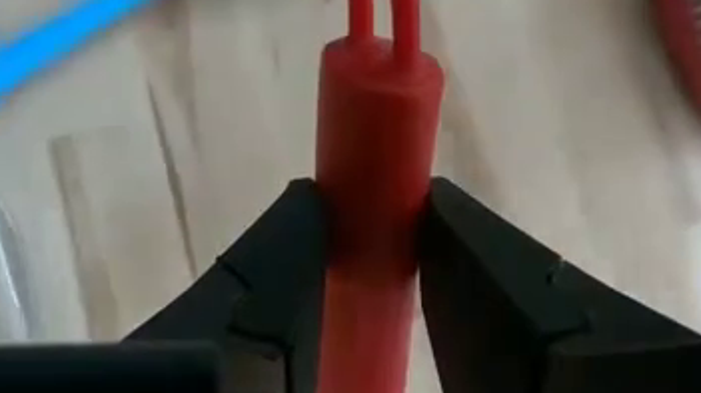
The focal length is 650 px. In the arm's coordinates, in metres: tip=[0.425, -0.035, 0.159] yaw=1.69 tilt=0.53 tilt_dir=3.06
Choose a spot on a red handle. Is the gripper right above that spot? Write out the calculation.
Red handle: pixel (372, 180)
Spot straight below the gripper: (385, 218)
Gap right in the picture: about -0.005 m
Gap up in the picture: about 0.006 m
Picture right, in the arm's axes = (cos(yaw), sin(yaw)) = (cos(1.69), sin(1.69)) = (-0.119, 0.993)
Picture up, in the arm's axes = (-sin(yaw), cos(yaw)) = (-0.993, -0.119)
Move = gap right * picture right + gap up * picture up = -0.005 * (-0.119, 0.993) + 0.006 * (-0.993, -0.119) = (-0.005, -0.006) m
Target = tip + move = (0.425, -0.035) + (-0.005, -0.006) = (0.420, -0.041) m
Length of the move = sqrt((-0.005)^2 + (-0.006)^2) = 0.008 m
Lined up (within 0.02 m)? 0.008 < 0.02, so yes
